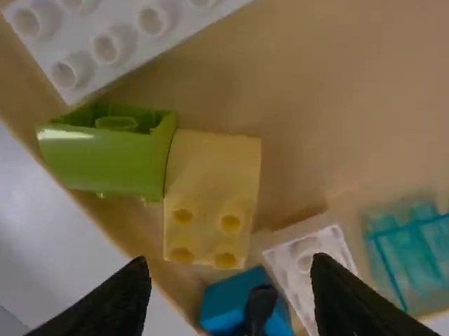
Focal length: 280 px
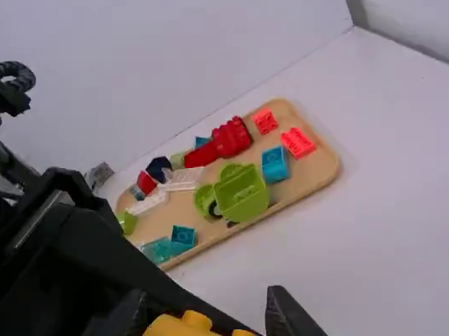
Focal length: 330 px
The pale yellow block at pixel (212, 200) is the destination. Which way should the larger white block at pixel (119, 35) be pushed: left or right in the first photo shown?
right
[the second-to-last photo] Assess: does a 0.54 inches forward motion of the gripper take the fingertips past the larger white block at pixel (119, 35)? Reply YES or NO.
NO
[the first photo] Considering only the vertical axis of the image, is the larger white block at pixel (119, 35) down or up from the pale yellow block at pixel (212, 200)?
up
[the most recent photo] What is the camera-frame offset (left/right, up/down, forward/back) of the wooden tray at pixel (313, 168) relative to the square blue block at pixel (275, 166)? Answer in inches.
right 1.8, down 0.2, back 0.7
